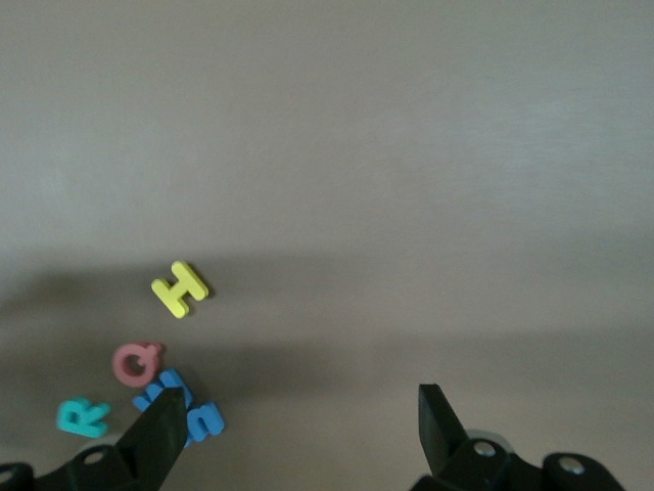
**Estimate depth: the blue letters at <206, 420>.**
28.2 cm.

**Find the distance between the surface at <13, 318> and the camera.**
29.8 cm.

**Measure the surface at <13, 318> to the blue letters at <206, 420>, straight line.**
16.8 cm.

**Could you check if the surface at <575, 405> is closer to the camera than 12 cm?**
No.

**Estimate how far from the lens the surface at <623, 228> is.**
25.0 cm.

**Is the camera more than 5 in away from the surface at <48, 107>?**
Yes.

